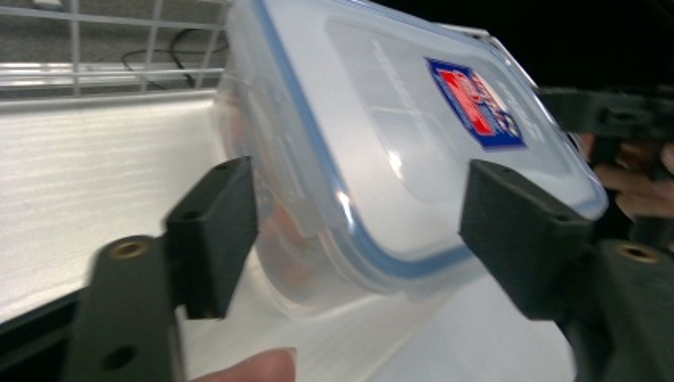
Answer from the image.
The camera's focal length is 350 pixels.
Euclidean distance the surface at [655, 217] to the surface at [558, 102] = 107 millimetres
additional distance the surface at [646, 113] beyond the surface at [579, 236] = 122 millimetres
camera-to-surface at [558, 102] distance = 222 millimetres
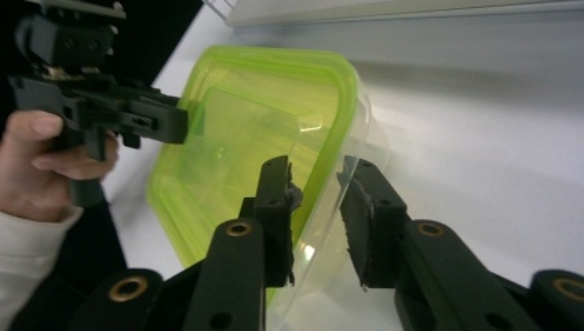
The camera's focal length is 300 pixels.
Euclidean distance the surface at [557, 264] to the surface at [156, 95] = 255 millimetres
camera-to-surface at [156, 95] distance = 238 millimetres
